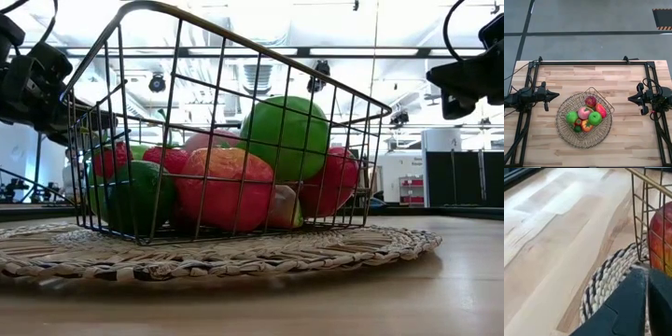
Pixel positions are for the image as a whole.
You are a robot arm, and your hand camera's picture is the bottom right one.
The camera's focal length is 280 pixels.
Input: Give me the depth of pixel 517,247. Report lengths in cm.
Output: 32.4 centimeters
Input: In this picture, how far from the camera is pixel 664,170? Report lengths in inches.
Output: 19.8 inches
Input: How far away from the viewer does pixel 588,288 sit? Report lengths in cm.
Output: 26.8 centimeters
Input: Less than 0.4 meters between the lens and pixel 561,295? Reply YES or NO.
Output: YES
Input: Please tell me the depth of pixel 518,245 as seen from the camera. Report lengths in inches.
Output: 12.9 inches
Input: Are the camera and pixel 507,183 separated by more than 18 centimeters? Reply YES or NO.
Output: YES
